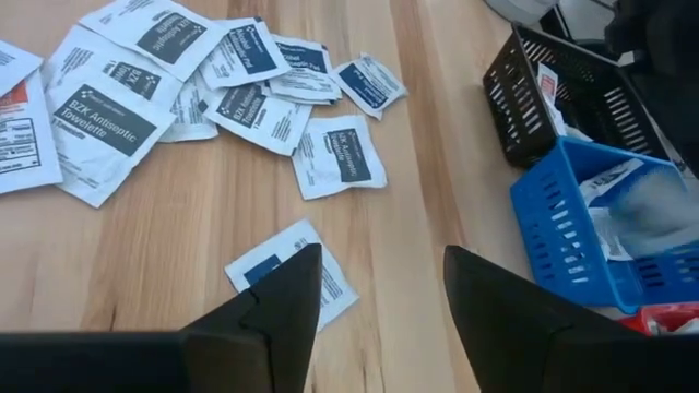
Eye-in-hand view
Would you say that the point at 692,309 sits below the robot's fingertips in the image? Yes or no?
Yes.
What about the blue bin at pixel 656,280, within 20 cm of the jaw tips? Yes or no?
No.
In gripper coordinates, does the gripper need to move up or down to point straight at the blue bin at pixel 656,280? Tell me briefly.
Go down.
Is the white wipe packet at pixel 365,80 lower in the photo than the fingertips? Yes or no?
No.
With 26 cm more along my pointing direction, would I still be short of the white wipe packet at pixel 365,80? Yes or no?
No.
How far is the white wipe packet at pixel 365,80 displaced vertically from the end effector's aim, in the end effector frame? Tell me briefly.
Should be 4.5 cm up.
